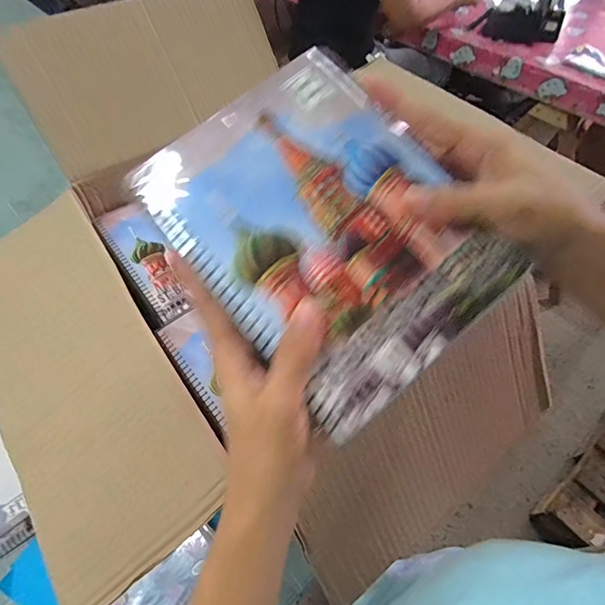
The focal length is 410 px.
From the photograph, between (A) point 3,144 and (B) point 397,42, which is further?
(B) point 397,42

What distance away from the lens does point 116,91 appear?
1.672 feet

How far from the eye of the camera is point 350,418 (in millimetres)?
206

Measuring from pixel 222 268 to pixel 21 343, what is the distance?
300mm

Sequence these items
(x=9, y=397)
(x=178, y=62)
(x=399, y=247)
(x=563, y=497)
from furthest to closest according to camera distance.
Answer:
(x=563, y=497), (x=178, y=62), (x=9, y=397), (x=399, y=247)

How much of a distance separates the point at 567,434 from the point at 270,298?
1.90m

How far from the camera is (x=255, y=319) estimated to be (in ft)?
0.72

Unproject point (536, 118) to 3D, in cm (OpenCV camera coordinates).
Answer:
(85.2, -66.8, 147.8)

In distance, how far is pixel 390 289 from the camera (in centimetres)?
22.5

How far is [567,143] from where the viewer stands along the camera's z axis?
147.6cm

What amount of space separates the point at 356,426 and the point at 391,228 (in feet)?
0.36

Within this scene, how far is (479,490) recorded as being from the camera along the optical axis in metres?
1.50

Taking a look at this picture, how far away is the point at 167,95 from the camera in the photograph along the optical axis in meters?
0.54

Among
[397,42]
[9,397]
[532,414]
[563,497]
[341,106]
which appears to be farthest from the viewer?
[397,42]

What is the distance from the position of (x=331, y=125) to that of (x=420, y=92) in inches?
18.21

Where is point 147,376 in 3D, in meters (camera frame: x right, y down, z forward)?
(-0.133, 0.063, 0.348)

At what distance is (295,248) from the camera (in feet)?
0.75

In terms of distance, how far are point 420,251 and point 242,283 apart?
102 mm

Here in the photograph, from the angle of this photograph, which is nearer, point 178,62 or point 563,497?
point 178,62

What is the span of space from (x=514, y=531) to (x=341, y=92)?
1669 millimetres

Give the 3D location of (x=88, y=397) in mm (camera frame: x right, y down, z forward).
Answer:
(-189, 84, 359)

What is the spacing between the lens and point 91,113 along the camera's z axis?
498 millimetres

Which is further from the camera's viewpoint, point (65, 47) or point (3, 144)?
point (3, 144)
